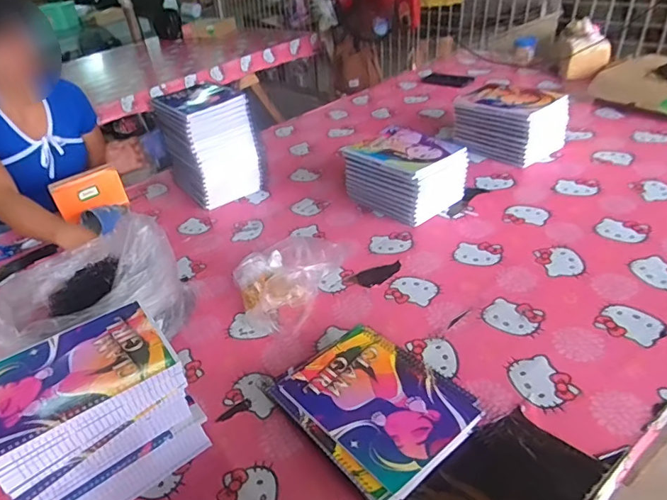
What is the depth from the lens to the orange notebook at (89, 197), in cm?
113.1
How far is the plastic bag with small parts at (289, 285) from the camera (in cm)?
81.7
